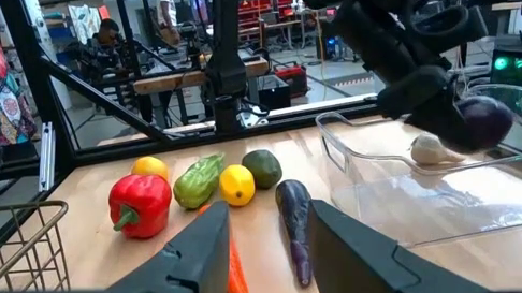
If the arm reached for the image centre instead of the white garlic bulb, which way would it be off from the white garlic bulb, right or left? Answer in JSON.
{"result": "left"}
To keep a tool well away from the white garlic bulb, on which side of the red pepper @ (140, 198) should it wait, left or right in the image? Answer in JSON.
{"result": "left"}
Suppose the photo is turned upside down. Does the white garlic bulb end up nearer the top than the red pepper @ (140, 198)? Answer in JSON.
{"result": "no"}
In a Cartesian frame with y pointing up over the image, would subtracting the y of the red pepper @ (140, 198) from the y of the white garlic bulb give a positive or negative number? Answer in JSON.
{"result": "positive"}
